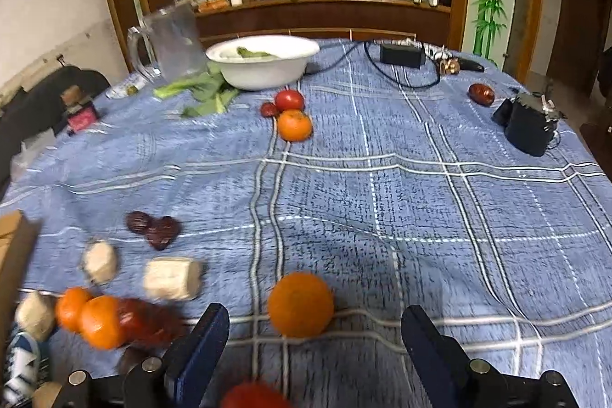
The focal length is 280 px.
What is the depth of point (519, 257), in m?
0.163
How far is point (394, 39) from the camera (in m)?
0.697
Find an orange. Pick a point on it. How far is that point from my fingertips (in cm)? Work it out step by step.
Where the fingertips would meet: pixel (315, 309), depth ~ 12.9 cm
Orange: pixel (301, 301), depth ~ 13.3 cm
Forward = object depth - fingertip depth = 13.3 - 12.9 = 0.4 cm
Right of the fingertips ~ -0.7 cm
Down from the fingertips ~ -0.3 cm
Straight-line distance = sqrt(forward**2 + right**2 + down**2) = sqrt(0.4**2 + (-0.7)**2 + (-0.3)**2) = 0.9 cm
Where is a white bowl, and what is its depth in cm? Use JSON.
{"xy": [286, 67], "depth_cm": 30.7}
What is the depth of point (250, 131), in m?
0.273
